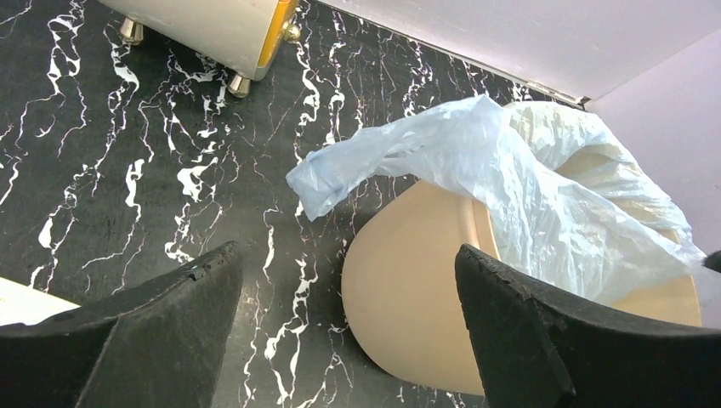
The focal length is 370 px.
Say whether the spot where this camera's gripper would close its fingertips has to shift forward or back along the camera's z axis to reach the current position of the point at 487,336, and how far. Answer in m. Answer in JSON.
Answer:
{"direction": "back", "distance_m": 0.036}

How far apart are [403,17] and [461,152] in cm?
53.5

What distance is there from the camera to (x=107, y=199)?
348 millimetres

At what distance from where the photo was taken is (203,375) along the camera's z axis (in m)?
0.11

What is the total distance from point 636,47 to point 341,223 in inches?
29.60

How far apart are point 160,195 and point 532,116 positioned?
1.150 feet

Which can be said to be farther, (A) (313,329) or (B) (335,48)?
(B) (335,48)

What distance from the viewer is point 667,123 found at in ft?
2.50

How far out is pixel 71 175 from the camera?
341mm

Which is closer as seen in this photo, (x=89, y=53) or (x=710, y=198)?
(x=89, y=53)

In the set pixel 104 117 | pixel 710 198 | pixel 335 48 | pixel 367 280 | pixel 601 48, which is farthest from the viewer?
pixel 601 48

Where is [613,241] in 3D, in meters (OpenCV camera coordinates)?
(0.182, 0.024, 0.255)

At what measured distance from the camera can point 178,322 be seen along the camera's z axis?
0.09 m

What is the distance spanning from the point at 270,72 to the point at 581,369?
49.7 centimetres

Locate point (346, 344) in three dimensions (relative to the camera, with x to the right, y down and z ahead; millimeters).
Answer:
(-8, 152, 406)

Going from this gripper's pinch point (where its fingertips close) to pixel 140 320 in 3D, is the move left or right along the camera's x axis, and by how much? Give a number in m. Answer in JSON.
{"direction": "left", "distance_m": 0.043}

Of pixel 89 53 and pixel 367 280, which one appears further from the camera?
pixel 89 53

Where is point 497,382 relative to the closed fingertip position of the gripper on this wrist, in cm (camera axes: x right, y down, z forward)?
(4.4, 3.3, -4.4)

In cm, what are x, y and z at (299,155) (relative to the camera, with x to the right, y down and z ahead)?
(-6.8, -6.5, 46.5)

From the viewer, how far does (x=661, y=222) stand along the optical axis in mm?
314

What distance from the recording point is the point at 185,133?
406mm

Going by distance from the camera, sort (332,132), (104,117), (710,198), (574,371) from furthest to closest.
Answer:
(710,198), (332,132), (104,117), (574,371)

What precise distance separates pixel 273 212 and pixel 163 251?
4.71 inches

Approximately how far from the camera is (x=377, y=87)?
57.6 centimetres

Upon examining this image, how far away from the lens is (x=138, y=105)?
1.288 feet

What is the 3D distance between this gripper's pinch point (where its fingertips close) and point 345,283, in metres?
0.26

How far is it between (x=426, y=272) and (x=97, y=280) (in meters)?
0.29
